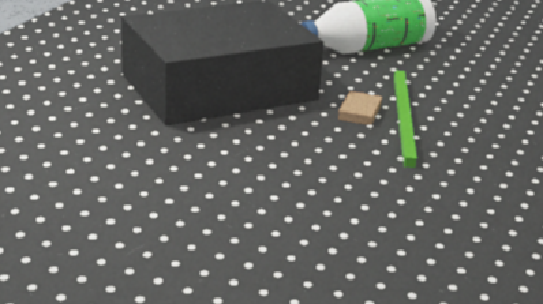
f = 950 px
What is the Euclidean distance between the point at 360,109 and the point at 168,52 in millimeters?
around 224 millimeters

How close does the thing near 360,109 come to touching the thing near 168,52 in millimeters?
around 33 millimeters

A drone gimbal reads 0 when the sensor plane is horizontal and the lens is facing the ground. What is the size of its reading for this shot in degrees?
around 61 degrees

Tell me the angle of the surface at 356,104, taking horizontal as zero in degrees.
around 0 degrees

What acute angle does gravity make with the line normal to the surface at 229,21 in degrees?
around 0 degrees

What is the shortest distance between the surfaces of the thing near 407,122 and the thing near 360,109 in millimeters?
around 20 millimeters

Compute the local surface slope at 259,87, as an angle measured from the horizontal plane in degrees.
around 90 degrees

